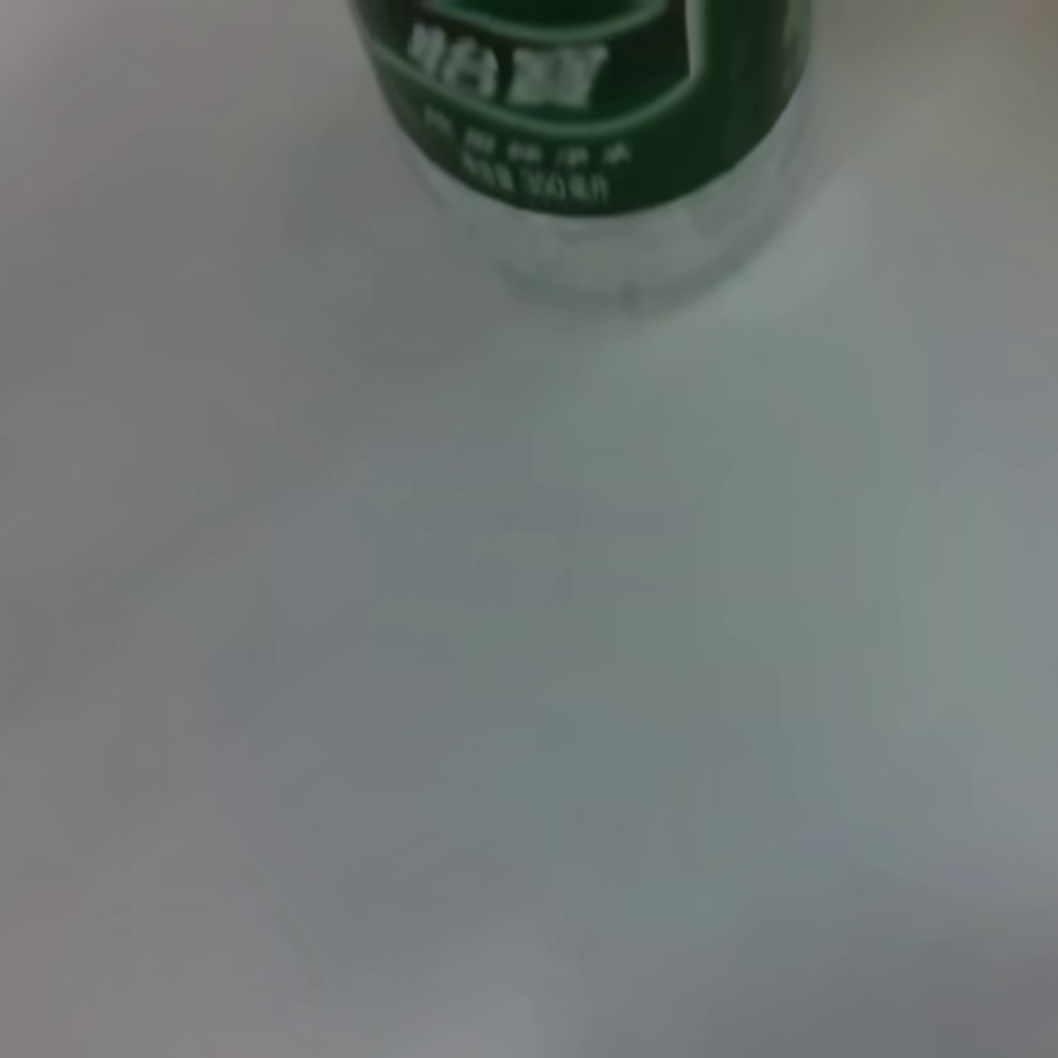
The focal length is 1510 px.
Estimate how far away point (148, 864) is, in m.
0.208
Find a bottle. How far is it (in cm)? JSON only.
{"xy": [604, 138], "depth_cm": 18.2}
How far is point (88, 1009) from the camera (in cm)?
20.3
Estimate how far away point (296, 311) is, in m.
0.228
